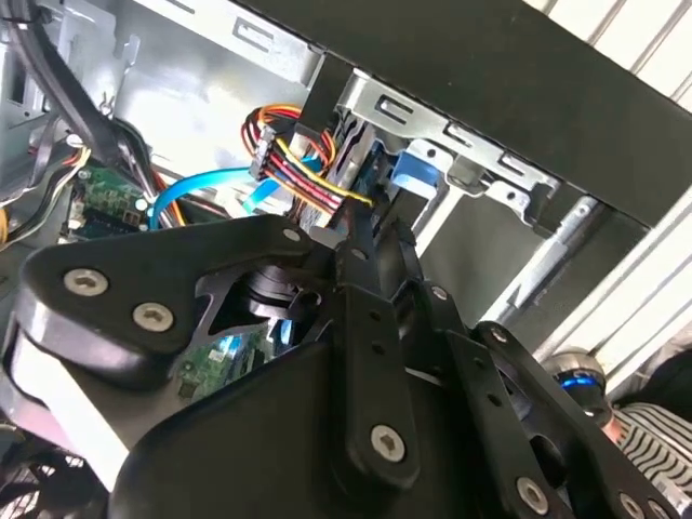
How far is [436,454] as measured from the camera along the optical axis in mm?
74

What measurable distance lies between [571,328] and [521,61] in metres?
0.351

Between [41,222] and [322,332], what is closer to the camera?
[322,332]

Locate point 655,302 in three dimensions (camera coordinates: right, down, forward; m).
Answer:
(0.288, 0.041, 0.391)

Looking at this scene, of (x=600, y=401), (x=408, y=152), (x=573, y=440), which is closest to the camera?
(x=573, y=440)

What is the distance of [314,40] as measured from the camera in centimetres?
11.9

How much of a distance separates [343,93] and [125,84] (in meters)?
0.222

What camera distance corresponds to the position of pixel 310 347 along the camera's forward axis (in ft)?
0.280

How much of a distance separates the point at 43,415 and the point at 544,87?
0.145 metres

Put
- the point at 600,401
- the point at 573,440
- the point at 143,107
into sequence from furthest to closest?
the point at 600,401 → the point at 143,107 → the point at 573,440

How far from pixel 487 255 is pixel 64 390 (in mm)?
207

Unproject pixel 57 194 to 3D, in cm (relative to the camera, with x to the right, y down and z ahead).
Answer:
(-20.2, -4.5, 30.0)

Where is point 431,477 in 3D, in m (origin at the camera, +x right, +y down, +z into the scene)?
(0.014, 0.036, 0.069)

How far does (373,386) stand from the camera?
0.072 m

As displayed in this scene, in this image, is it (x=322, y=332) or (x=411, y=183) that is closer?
(x=322, y=332)

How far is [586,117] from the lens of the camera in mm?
131

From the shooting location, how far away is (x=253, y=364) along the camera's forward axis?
0.338m

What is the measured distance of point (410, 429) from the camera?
68mm

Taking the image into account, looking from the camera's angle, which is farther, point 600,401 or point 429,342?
point 600,401

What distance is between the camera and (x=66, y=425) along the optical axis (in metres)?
0.066

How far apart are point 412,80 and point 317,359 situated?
0.283ft

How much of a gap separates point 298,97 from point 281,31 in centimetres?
17.7

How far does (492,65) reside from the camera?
12.3 cm
